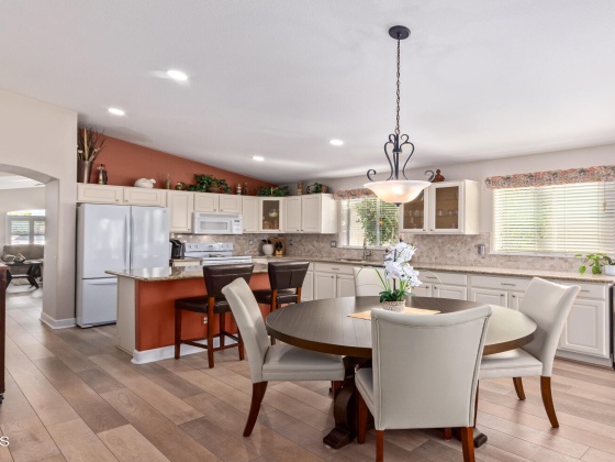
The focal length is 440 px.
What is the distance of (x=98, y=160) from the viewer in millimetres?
6366

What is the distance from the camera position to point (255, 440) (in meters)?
2.55

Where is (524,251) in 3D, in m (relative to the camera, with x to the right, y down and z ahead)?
(2.45, 0.23, 4.69)

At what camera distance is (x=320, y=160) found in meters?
5.96

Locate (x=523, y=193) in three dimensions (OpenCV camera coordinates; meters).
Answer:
(2.46, -0.43, 4.73)

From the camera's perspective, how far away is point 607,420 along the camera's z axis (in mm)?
2553

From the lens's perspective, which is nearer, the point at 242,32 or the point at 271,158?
the point at 242,32

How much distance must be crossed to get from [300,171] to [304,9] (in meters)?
4.25

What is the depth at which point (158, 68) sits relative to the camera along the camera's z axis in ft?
12.7

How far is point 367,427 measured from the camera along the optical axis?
2579 mm

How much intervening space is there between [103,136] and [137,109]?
1.59m

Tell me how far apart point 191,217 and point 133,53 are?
3316 millimetres

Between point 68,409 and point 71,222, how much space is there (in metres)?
3.24

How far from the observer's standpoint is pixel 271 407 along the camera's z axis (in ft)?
9.92

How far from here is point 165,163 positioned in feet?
22.6

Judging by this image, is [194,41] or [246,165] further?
[246,165]

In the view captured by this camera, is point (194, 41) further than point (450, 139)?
No

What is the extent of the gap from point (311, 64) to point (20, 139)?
3.91 metres

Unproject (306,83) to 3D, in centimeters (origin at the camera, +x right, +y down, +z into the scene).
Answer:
(1, -120, 359)

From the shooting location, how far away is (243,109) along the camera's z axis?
4484 millimetres

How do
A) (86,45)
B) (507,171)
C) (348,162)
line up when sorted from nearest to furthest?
1. (86,45)
2. (507,171)
3. (348,162)

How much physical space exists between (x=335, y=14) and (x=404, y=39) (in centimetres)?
44

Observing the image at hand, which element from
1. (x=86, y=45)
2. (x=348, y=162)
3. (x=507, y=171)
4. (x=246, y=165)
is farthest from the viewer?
(x=246, y=165)
